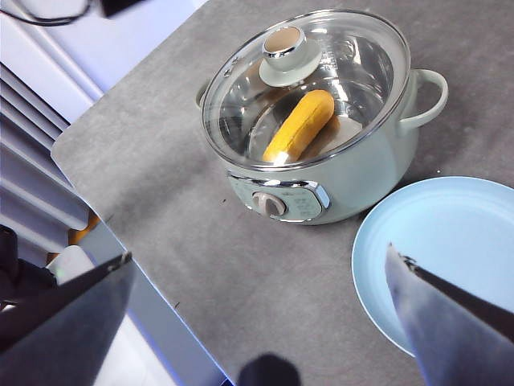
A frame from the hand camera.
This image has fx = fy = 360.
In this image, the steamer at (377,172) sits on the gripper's right.
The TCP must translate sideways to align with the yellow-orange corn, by four centimetres right.
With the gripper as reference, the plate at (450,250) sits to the right.
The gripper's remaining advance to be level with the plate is twenty-two centimetres.
